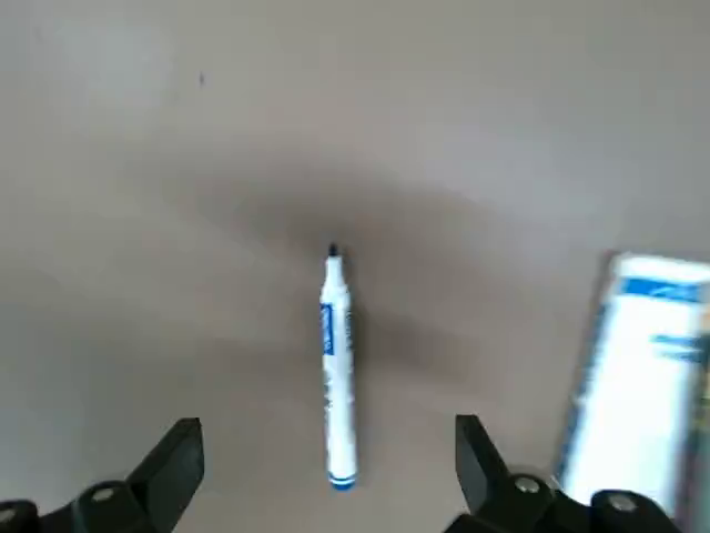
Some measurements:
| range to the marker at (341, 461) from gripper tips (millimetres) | 99 |
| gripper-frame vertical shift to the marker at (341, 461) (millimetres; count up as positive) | -62 |
